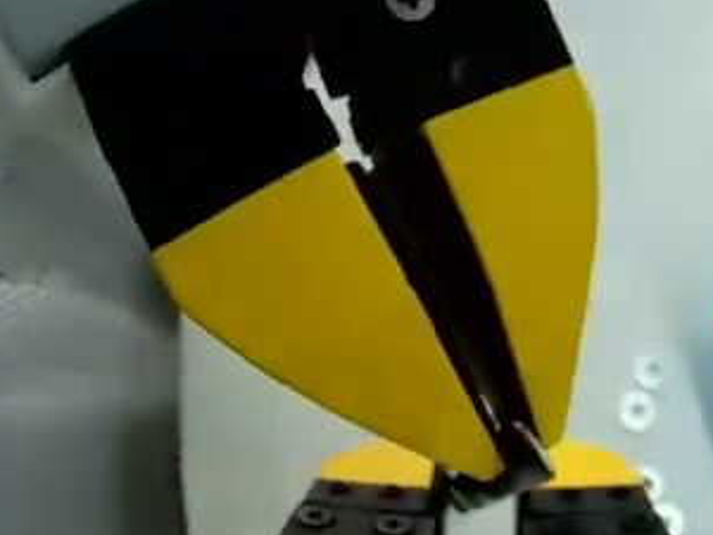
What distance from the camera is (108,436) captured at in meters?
0.19

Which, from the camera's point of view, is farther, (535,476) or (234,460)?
(234,460)

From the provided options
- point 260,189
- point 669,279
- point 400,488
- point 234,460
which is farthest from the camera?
point 669,279

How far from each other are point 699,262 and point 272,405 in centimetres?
20.5

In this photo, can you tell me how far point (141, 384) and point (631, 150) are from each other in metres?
0.28

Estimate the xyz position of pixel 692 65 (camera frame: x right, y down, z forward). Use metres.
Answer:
(0.246, -0.147, 0.291)

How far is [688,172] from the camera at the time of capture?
237 mm

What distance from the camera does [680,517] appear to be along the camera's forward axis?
14.7cm

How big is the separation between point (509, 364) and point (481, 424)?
0.40 inches

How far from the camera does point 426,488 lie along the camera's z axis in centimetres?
8.5

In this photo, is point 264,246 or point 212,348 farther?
point 212,348

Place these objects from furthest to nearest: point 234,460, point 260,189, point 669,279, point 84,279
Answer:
1. point 84,279
2. point 669,279
3. point 234,460
4. point 260,189

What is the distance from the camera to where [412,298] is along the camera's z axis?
63 mm

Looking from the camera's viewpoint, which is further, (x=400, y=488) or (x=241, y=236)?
(x=400, y=488)

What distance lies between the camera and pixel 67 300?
0.735ft

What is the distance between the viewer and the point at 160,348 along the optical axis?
0.21 m

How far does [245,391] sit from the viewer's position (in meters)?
0.19

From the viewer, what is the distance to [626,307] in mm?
198

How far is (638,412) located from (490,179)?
0.532 feet

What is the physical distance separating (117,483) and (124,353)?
58 mm

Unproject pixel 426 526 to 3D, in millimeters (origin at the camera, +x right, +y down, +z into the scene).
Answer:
(9, 41, 72)

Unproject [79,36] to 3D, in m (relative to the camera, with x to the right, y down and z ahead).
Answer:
(-0.034, -0.024, 0.049)

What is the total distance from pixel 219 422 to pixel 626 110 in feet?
0.91
